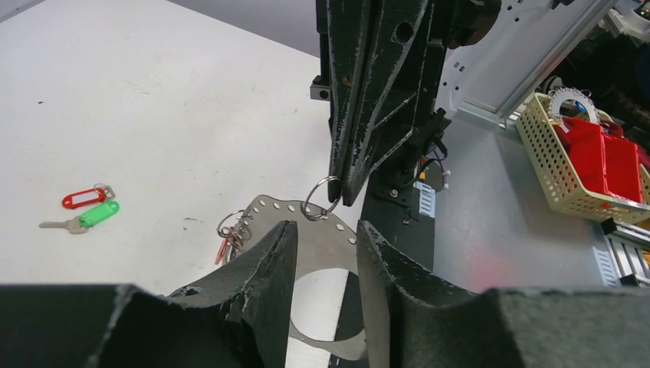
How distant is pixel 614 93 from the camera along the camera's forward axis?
1.435 meters

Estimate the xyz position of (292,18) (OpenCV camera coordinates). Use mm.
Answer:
(-86, -390, 761)

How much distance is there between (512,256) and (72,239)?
2.141ft

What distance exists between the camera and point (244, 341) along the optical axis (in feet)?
0.219

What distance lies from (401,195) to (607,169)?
45.4 centimetres

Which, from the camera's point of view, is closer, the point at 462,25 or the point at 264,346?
the point at 264,346

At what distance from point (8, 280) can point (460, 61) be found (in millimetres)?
616

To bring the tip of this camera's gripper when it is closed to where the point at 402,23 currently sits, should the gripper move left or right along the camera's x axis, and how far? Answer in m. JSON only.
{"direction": "right", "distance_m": 0.035}

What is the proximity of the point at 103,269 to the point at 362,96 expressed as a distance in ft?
1.294

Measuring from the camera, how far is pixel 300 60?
2.401 feet

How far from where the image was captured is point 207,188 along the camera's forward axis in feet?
1.611

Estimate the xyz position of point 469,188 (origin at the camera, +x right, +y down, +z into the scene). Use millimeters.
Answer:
(269, 1, 640)

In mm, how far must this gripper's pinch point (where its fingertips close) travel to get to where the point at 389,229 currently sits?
392

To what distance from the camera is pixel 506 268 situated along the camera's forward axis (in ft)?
1.805

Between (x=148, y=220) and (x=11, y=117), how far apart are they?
10.45 inches

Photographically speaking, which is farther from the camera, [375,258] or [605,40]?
[605,40]

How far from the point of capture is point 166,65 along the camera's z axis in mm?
618

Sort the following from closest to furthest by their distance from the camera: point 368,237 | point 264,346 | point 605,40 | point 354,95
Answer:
point 264,346 → point 368,237 → point 354,95 → point 605,40

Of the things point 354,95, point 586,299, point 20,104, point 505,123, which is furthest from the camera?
point 505,123

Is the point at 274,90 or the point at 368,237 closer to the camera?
the point at 368,237

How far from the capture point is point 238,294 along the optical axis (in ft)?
0.228

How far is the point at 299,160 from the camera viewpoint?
56.6 cm

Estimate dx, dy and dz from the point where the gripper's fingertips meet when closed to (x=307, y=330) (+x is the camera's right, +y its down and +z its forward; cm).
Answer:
(-2.6, 15.7, 25.7)

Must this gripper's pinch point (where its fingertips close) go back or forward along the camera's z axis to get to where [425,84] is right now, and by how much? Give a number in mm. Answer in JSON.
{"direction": "forward", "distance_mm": 44}

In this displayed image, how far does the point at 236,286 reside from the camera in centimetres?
7.6

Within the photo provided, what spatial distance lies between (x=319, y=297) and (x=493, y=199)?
40.4cm

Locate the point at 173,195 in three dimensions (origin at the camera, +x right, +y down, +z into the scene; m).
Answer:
(-0.222, 0.011, 0.470)
